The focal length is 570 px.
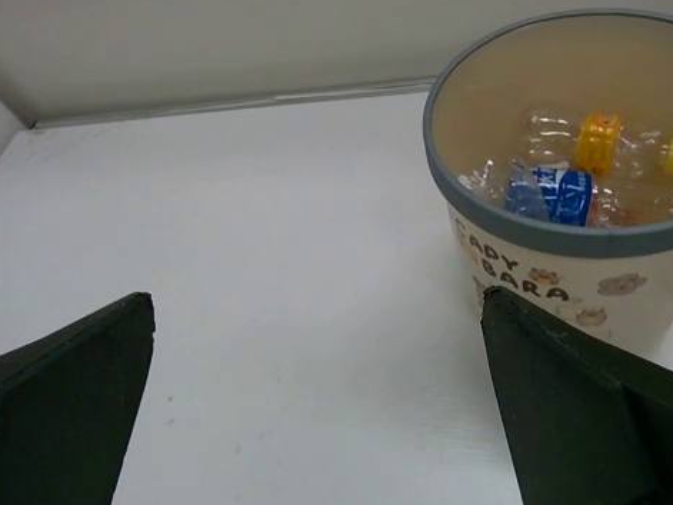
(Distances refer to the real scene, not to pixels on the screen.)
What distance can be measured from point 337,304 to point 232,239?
0.623ft

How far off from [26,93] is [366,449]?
3.064 feet

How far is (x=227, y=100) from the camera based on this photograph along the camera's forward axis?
966mm

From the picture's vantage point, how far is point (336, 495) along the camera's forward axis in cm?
53.6

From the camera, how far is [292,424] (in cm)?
58.8

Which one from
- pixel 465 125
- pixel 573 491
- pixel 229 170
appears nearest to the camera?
pixel 573 491

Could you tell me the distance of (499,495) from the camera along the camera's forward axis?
0.501 m

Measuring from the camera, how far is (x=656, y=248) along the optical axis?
13.56 inches

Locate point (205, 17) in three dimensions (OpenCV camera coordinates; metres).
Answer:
(-0.203, -0.361, 0.852)

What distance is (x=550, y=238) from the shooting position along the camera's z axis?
0.357 meters

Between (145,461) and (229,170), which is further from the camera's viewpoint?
(229,170)

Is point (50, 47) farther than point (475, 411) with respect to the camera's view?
Yes

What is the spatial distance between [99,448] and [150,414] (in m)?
0.564

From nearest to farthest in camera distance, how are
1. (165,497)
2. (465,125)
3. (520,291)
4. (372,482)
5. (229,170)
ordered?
(520,291), (465,125), (372,482), (165,497), (229,170)

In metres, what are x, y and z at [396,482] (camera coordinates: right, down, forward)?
(0.055, 0.212, 0.529)

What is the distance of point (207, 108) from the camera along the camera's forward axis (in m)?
0.949

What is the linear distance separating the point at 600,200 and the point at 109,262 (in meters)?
0.631

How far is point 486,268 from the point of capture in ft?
1.485

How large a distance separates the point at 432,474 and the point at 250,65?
68.0 centimetres

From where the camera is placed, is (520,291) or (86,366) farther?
(520,291)

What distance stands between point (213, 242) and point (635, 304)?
0.521 m

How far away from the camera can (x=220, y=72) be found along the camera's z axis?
3.064ft

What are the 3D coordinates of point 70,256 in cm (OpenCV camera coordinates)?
(-38.7, 0.6, 82.1)
